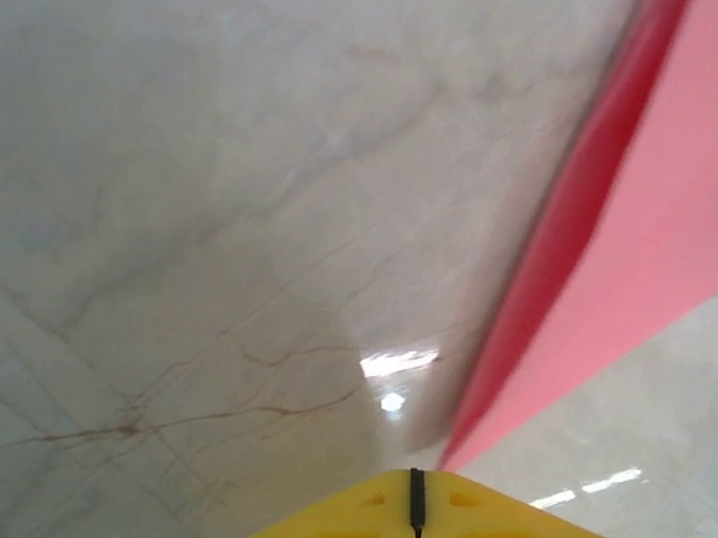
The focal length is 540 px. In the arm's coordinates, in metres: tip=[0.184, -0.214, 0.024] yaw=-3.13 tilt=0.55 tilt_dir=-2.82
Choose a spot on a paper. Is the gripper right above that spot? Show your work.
Paper: pixel (695, 215)
Spot straight below the gripper: (390, 470)
Error right in the image ≈ 0.080 m
Error up in the image ≈ 0.042 m
Image right, in the arm's axes = (cos(yaw), sin(yaw)) = (cos(-3.13), sin(-3.13)) = (-1.000, -0.012)
Image up, in the arm's axes = (-sin(yaw), cos(yaw)) = (0.012, -1.000)
Move = error right × image right + error up × image up = 0.080 × (-1.000, -0.012) + 0.042 × (0.012, -1.000) = (-0.079, -0.043) m
Goal = tip + move = (0.184, -0.214) + (-0.079, -0.043) = (0.105, -0.257) m
Distance to move = √((-0.079)² + (-0.043)²) = 0.090 m
Lined up (within 0.02 m)? 0.090 ≥ 0.02, so no
